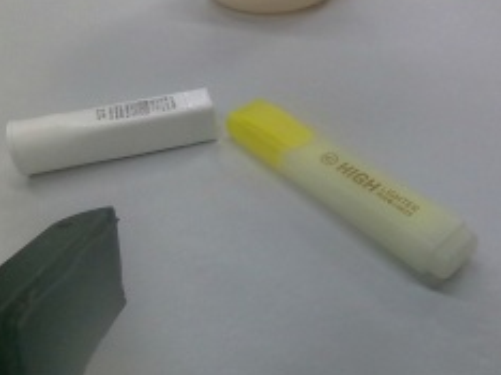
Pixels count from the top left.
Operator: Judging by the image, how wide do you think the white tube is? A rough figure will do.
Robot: 22 mm.
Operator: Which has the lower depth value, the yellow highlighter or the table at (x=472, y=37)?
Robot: The yellow highlighter.
